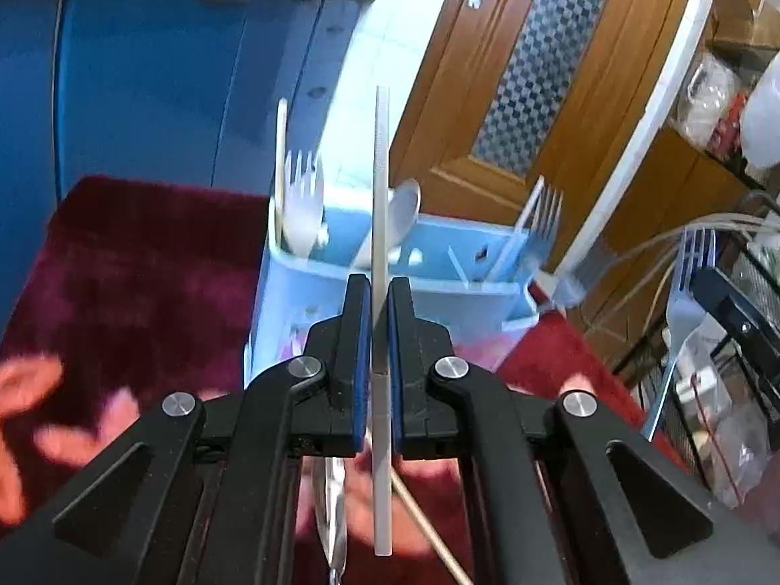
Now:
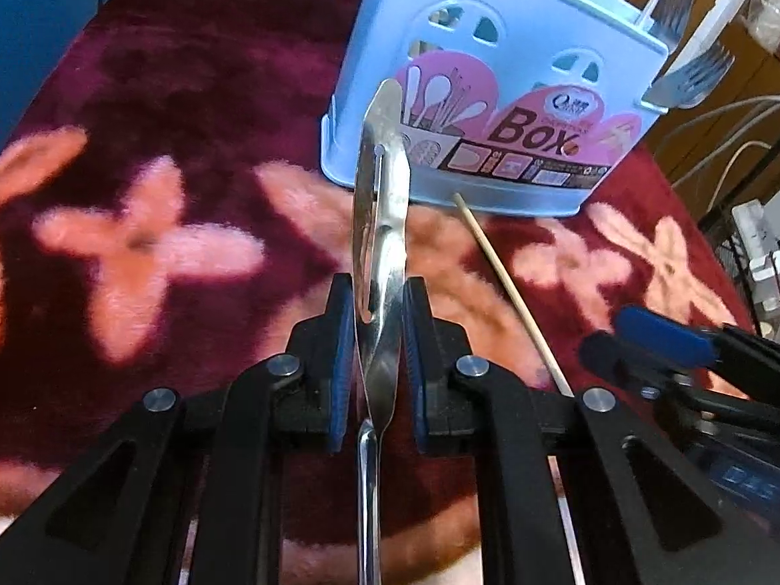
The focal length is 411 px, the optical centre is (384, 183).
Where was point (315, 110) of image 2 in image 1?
[238, 341]
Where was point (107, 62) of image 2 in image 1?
[69, 289]
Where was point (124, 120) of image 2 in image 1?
[89, 351]
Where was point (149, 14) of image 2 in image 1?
[99, 236]
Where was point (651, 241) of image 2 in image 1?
hidden
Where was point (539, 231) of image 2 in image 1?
hidden
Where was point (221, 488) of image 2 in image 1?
on the gripper
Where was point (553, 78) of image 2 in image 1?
hidden
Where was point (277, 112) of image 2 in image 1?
[208, 345]
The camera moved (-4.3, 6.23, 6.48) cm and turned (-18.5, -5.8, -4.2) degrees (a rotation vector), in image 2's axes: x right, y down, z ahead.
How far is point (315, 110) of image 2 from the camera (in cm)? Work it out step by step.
Same point in image 1: (238, 341)
Lens distortion: too large to triangulate
Depth by eye ≈ 25.7 cm
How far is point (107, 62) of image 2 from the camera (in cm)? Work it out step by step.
Same point in image 1: (69, 289)
Lens distortion: too large to triangulate
Depth by eye ≈ 22.3 cm
